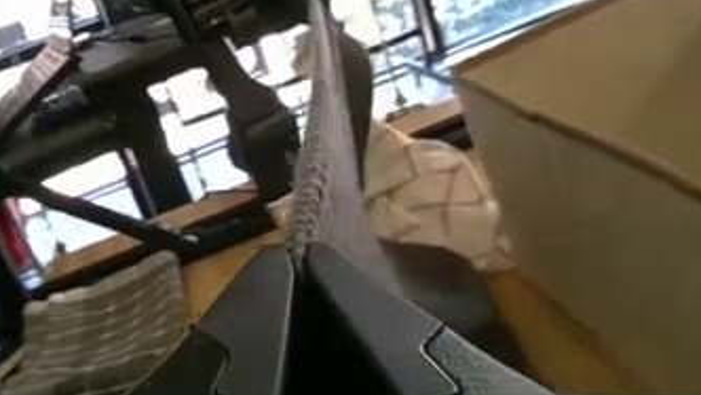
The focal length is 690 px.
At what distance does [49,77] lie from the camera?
115.8cm

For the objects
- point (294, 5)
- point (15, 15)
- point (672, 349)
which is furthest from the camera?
point (15, 15)

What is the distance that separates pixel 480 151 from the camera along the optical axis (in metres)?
0.558

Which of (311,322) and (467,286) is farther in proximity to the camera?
(467,286)

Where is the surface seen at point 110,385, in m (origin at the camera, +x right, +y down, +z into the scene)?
(-0.227, 0.178, 0.626)

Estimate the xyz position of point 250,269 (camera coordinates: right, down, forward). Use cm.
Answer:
(-1.4, 1.0, 9.2)

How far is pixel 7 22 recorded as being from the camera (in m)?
2.748

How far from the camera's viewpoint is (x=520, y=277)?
2.116 ft

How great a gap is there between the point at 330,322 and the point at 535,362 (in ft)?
1.636

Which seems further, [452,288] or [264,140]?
[264,140]

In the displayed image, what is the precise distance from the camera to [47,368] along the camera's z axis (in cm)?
67.2

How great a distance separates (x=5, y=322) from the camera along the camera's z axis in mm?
800

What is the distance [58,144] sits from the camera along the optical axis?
1109mm

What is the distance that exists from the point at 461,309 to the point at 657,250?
9.60 inches

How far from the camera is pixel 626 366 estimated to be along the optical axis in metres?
0.525

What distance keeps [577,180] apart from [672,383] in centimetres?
14.6

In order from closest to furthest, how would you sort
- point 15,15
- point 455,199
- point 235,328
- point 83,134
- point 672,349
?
point 235,328 → point 672,349 → point 455,199 → point 83,134 → point 15,15

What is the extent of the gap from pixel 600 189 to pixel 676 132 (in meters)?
0.257

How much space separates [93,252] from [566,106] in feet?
2.183

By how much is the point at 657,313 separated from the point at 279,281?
15.57 inches

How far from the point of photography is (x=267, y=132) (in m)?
0.805

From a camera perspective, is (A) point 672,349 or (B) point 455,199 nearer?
(A) point 672,349

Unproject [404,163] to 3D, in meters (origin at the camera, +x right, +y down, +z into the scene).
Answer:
(0.052, -0.036, 0.722)
